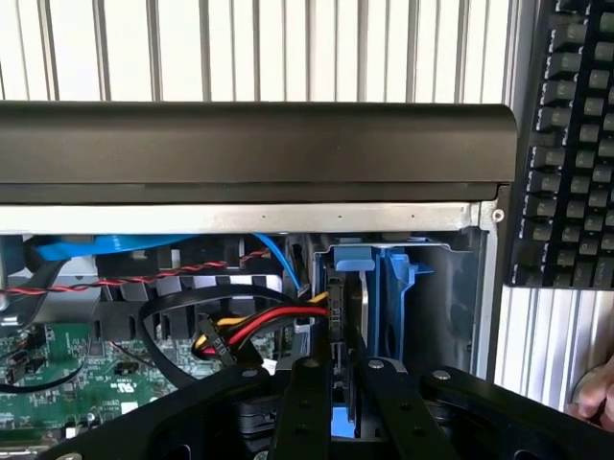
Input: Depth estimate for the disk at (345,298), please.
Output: Roughly 16.4 centimeters.
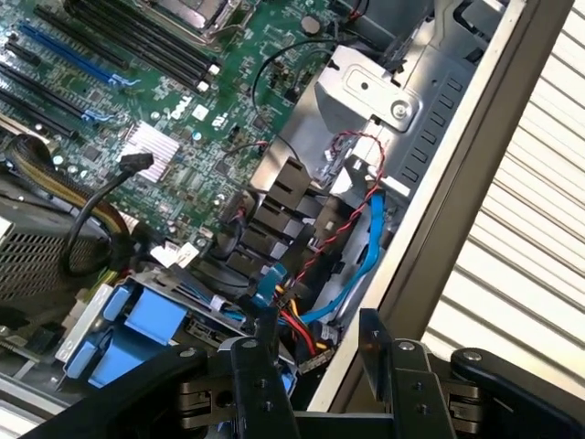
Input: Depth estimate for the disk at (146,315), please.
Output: Roughly 19.9 centimeters.
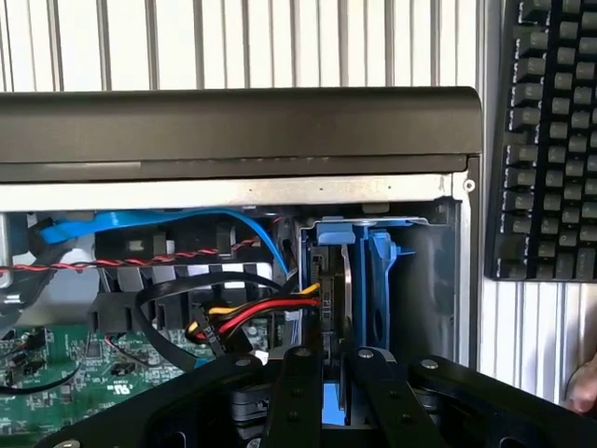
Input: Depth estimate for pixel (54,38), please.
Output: Roughly 29.9 centimeters.
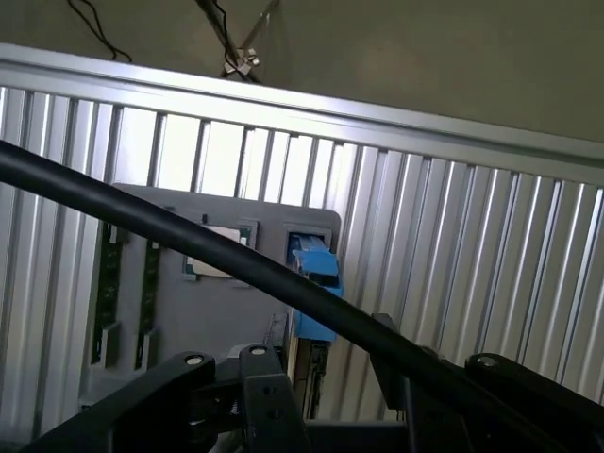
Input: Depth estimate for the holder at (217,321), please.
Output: Roughly 33.1 centimeters.
